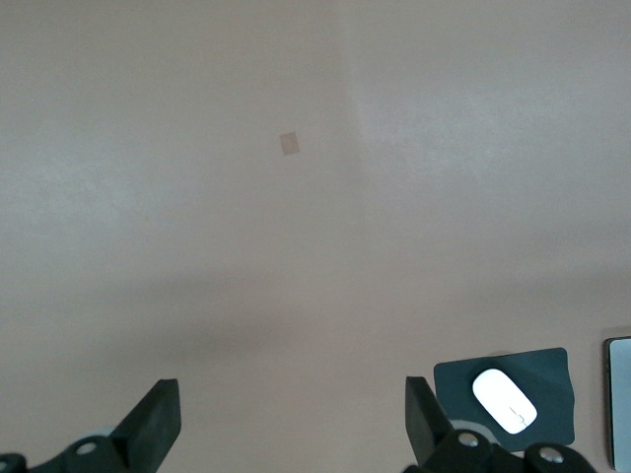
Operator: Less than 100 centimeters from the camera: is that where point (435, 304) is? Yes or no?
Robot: Yes.
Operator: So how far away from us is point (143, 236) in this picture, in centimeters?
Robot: 56.1 centimeters.
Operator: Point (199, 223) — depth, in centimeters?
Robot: 55.9 centimeters.
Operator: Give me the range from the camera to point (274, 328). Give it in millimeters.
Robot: 576 millimeters.
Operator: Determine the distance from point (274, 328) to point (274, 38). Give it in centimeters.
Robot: 41.7 centimeters.
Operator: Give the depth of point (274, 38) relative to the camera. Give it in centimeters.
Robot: 53.0 centimeters.
